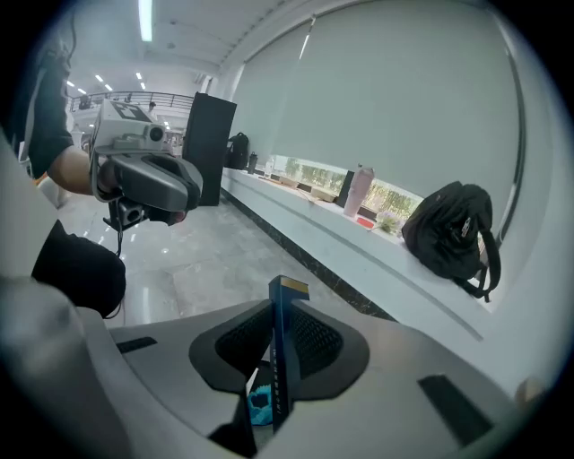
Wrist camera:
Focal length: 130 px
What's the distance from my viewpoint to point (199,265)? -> I'd say 60.3 cm.
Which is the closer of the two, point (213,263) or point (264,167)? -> Point (213,263), it seems.
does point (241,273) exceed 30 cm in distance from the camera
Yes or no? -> yes
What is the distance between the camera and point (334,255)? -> Maybe 66.5 cm.
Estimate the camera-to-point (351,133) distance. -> 68.1 cm or so.
